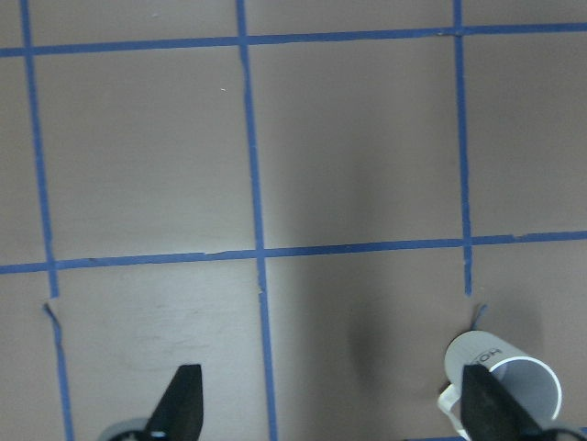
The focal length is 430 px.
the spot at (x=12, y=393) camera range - 49.2 centimetres.
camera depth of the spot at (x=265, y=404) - 49.9 centimetres.
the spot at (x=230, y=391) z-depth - 49.7 centimetres.
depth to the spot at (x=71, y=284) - 48.6 centimetres.
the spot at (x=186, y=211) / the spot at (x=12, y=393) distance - 29.5 centimetres.
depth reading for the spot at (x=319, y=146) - 48.3 centimetres.
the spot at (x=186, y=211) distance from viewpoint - 48.4 centimetres.
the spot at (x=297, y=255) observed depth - 48.9 centimetres.
